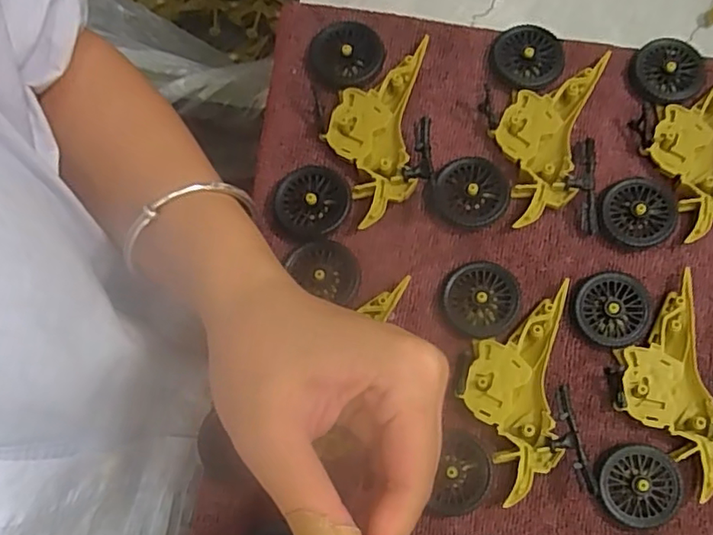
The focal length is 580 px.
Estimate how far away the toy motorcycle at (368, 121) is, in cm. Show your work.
Edge pixels: (426, 36), (360, 230)
True size ≈ 10.4 cm
Size in pixels = √((426 − 360)² + (230 − 36)²) = 205 px
Distance = focal length × true size ÷ size in pixels = 580 × 10.4 ÷ 205 = 29.4 cm
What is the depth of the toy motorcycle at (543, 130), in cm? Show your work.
Edge pixels: (610, 53), (513, 229)
True size ≈ 10.2 cm
Size in pixels = √((610 − 513)² + (229 − 53)²) = 201 px
Distance = focal length × true size ÷ size in pixels = 580 × 10.2 ÷ 201 = 29.4 cm
